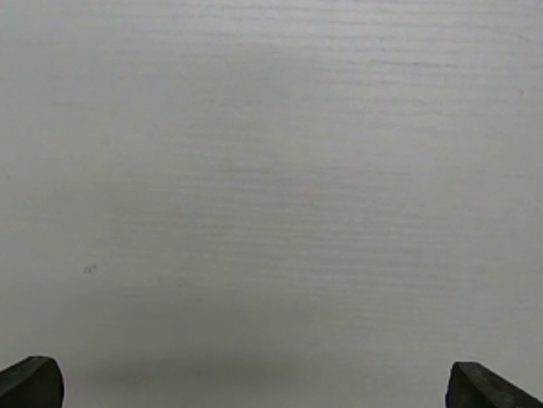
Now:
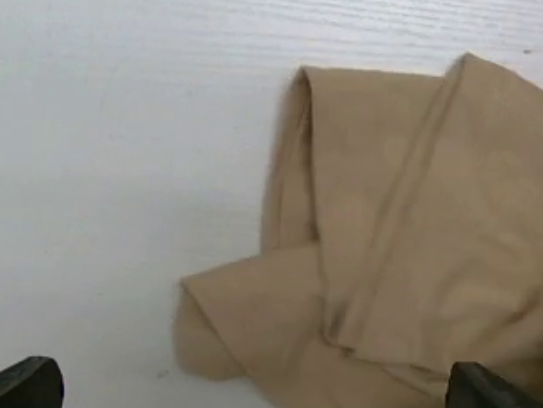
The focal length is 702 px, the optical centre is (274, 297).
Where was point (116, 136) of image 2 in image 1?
out of view
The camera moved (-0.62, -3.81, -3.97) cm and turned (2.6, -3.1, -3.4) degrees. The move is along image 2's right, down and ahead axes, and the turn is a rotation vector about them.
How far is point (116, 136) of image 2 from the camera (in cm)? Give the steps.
Same point in image 1: out of view, so can't triangulate
Estimated depth ~ 30.8 cm
